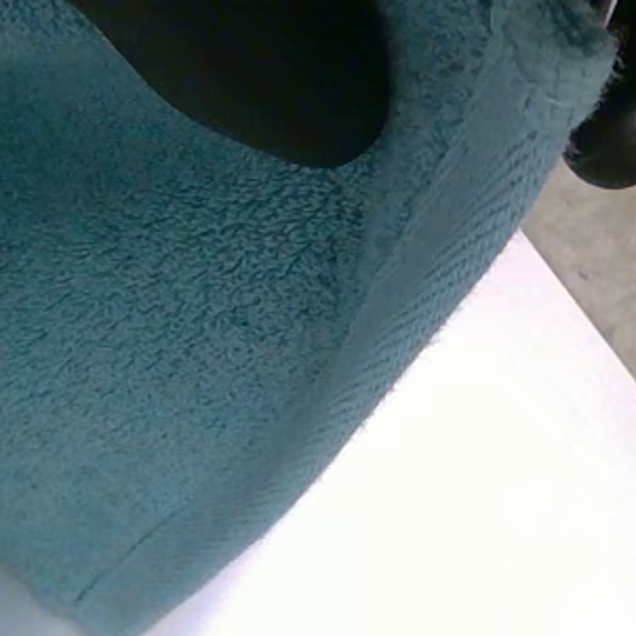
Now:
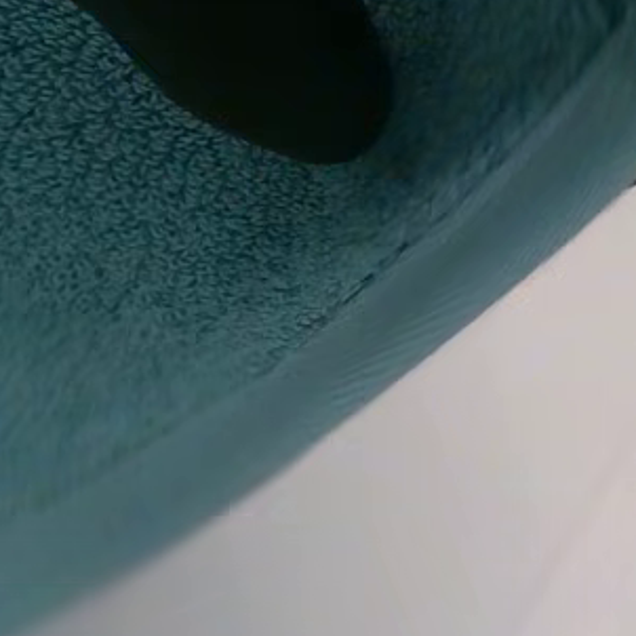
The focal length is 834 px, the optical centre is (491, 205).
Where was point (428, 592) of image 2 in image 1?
out of view
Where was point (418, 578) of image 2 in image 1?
out of view
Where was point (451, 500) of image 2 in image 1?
out of view
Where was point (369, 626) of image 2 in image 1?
out of view
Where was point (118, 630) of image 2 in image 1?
out of view
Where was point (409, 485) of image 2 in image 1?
out of view
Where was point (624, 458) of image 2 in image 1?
out of view
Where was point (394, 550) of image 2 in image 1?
out of view
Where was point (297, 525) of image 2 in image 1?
out of view
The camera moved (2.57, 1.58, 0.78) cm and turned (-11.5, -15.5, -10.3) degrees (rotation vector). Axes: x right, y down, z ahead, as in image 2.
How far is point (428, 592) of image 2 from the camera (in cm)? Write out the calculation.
Same point in image 1: out of view, so can't triangulate
Depth ≈ 25.0 cm
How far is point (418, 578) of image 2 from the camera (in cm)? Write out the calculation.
Same point in image 1: out of view, so can't triangulate
Depth ≈ 24.8 cm
